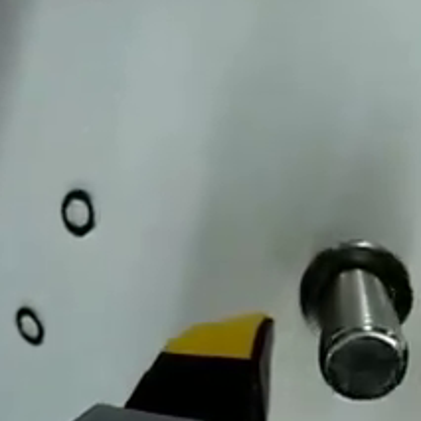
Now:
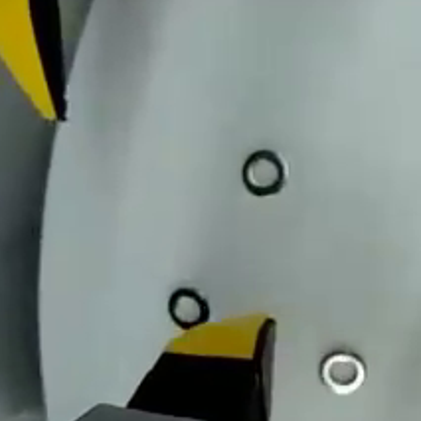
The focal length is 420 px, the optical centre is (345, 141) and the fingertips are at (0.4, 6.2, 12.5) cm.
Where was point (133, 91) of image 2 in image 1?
[3, 102]
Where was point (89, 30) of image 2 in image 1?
out of view
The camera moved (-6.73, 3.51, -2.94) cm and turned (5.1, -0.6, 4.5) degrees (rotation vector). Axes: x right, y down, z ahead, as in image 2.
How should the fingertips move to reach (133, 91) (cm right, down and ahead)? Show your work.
Same point in image 1: (3, 102)
Lens distortion: too large to triangulate
Depth by eye: about 17.9 cm
Right of the camera: about -10.0 cm
Down from the camera: about -2.4 cm
Offset = (right, down, depth) - fingertips = (-10.0, -2.4, 17.9) - (0.4, 6.2, 12.5) = (-10.4, -8.6, 5.4) cm
Would the fingertips close on that exact spot? no
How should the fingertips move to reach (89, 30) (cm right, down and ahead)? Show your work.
Same point in image 1: out of view, so can't triangulate
Depth by eye: about 18.5 cm
Right of the camera: about -13.4 cm
Down from the camera: about -5.8 cm
Offset = (right, down, depth) - fingertips = (-13.4, -5.8, 18.5) - (0.4, 6.2, 12.5) = (-13.8, -12.0, 6.0) cm
Would the fingertips close on that exact spot? no
